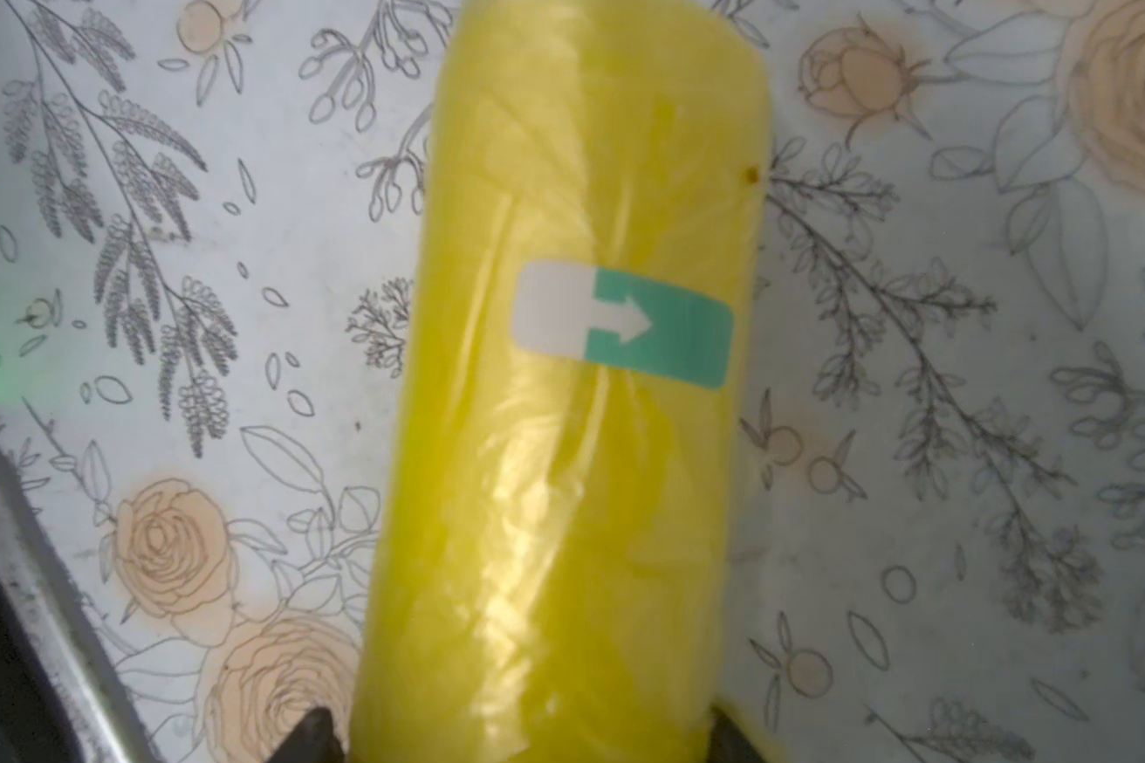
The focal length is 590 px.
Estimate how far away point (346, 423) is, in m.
0.12
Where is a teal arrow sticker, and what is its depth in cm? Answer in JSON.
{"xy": [627, 324], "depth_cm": 6.7}
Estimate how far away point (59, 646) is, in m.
0.13
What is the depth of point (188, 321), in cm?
12.5
